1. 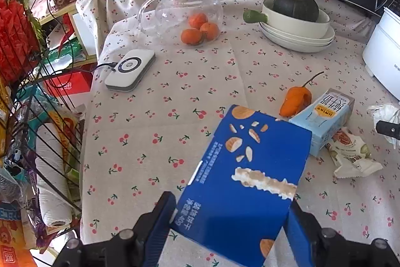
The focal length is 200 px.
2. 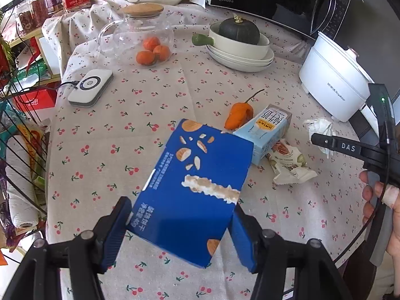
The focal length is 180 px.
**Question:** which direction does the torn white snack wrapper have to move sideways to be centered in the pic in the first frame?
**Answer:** Left.

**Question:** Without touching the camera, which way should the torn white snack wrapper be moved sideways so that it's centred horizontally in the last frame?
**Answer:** Left.

